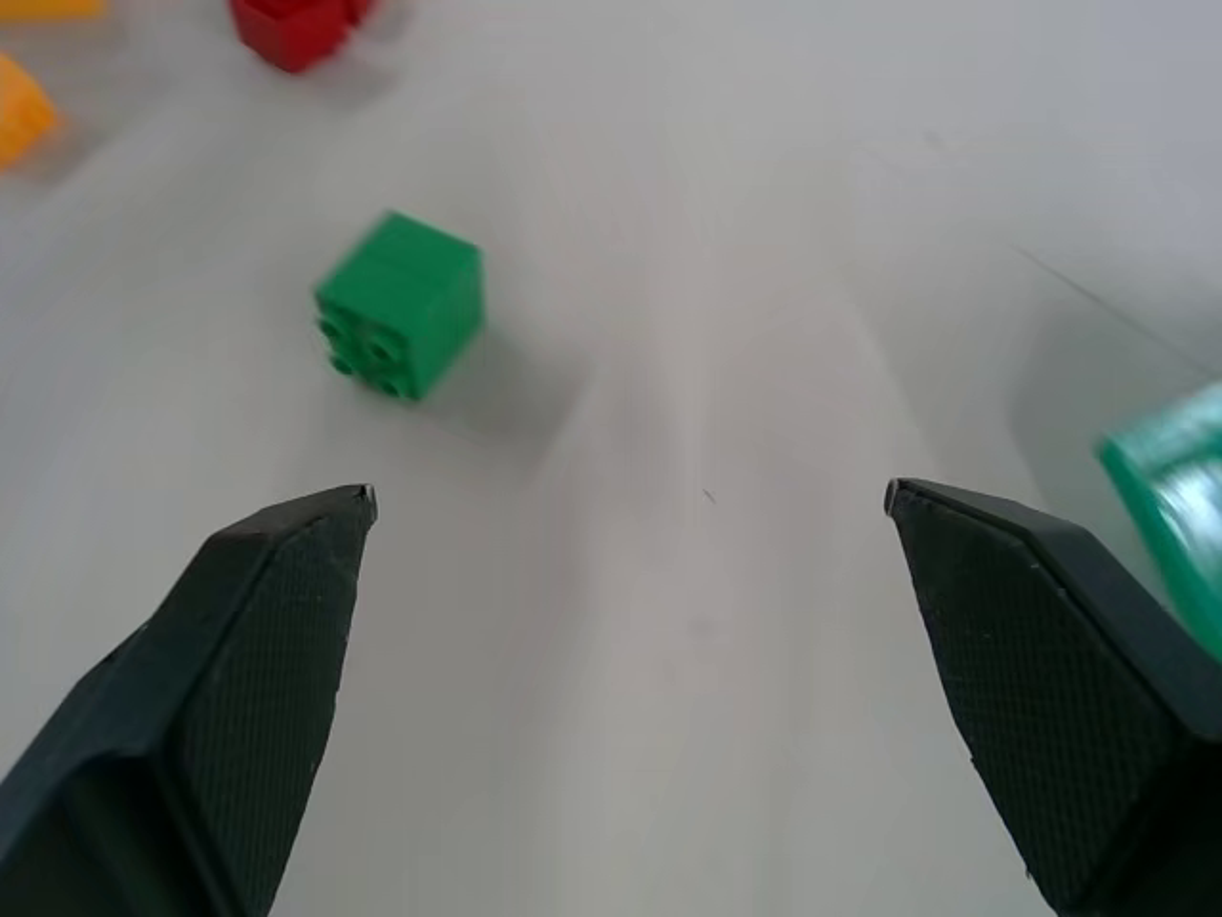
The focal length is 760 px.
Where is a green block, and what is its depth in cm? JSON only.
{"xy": [400, 302], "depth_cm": 19.4}
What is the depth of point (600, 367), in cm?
23.8
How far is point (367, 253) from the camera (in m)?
0.201
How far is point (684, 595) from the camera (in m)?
0.205
